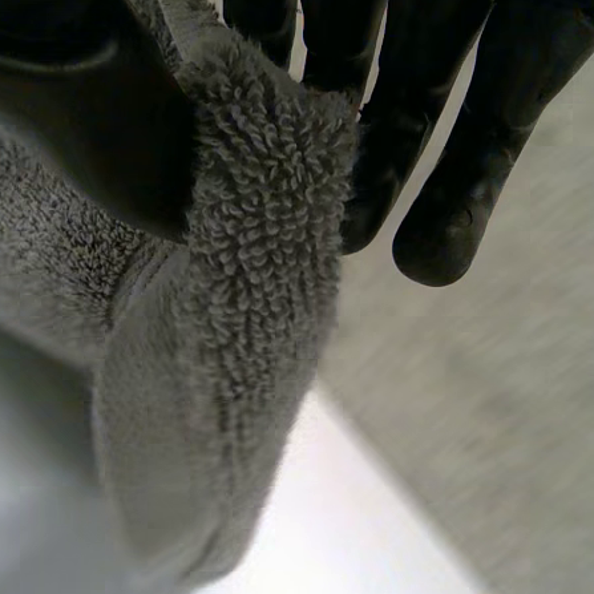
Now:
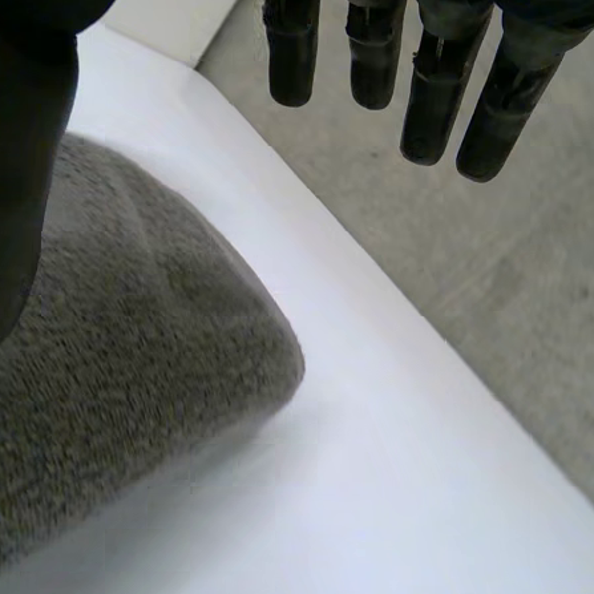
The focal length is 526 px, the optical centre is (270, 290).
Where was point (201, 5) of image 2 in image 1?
out of view
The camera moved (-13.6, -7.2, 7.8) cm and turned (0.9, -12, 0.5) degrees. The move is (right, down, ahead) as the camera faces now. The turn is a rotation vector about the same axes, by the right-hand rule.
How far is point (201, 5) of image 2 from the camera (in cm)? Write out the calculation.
Match in image 1: out of view, so can't triangulate
Estimated depth ≈ 80.0 cm
